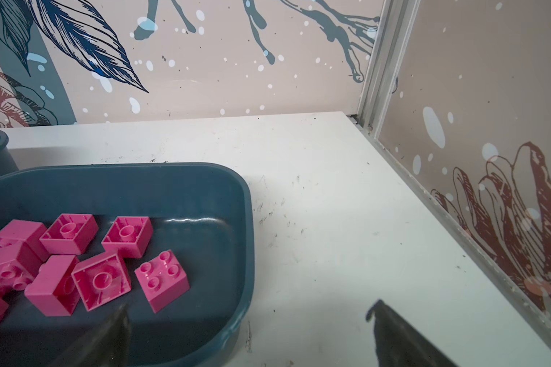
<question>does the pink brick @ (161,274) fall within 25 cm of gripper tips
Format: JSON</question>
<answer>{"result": true}</answer>
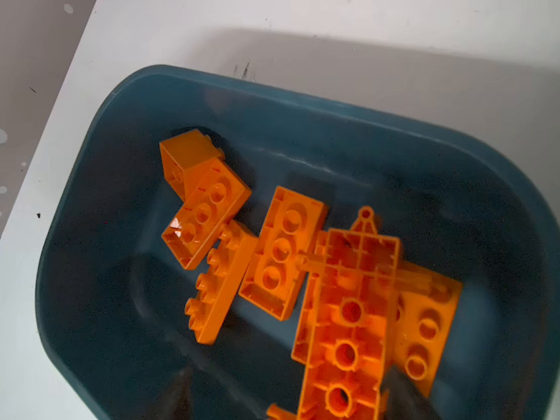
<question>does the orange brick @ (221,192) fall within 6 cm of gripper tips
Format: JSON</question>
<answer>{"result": false}</answer>
